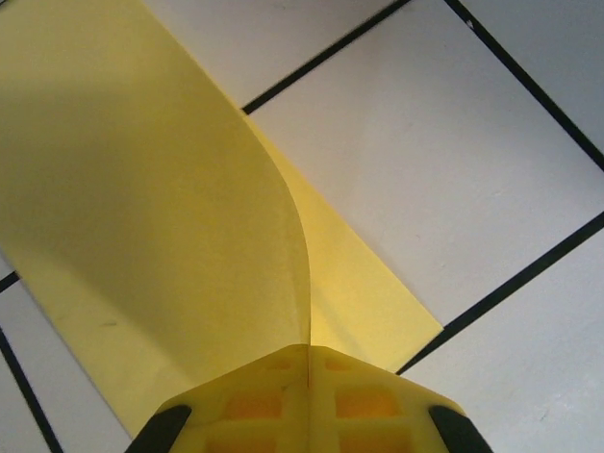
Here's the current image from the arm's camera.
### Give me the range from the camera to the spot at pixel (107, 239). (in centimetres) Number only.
13.4

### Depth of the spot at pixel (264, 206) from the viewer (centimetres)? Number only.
13.0

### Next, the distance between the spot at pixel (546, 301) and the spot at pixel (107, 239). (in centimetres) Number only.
14.7

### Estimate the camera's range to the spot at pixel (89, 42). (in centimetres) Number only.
14.7

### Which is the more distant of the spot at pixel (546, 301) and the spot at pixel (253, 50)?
spot at pixel (253, 50)

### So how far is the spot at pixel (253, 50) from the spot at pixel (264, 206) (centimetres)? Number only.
5.9

